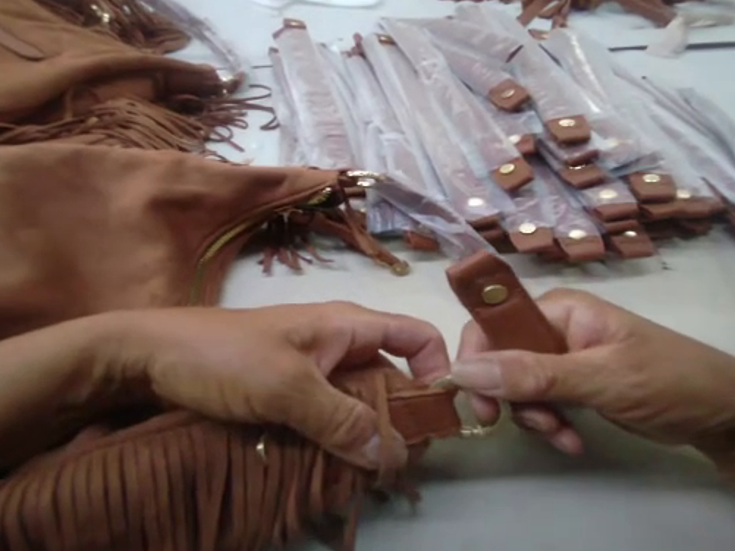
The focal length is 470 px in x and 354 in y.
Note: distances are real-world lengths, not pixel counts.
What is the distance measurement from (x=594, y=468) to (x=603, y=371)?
0.349 ft

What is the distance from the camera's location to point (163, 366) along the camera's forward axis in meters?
0.173

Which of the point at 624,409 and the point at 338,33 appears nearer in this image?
the point at 624,409

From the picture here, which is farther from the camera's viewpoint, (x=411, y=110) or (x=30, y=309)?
(x=411, y=110)

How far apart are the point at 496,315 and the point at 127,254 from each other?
210 millimetres

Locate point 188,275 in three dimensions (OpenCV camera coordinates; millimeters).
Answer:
(-106, -1, 279)

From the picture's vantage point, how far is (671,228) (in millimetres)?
323

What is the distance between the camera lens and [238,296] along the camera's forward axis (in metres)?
0.304

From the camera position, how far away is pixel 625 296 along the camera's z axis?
0.298 meters

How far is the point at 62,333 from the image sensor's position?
6.94 inches

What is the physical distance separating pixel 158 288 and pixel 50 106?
210mm

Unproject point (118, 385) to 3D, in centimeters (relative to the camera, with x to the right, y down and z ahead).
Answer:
(-9.1, 5.2, 18.1)

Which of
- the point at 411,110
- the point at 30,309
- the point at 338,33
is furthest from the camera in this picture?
the point at 338,33

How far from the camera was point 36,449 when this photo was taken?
18.2 cm

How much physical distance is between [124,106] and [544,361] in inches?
14.20

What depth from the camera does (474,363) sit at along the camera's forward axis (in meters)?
0.184

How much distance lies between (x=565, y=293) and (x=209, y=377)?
5.63 inches

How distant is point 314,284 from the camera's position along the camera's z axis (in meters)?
0.308

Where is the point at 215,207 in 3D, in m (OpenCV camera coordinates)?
(-0.090, -0.054, 0.272)

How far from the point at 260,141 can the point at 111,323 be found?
30.2cm

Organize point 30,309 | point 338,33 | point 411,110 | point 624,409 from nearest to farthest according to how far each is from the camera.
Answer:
1. point 624,409
2. point 30,309
3. point 411,110
4. point 338,33

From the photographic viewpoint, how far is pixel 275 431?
189 mm

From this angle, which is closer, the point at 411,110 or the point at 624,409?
the point at 624,409
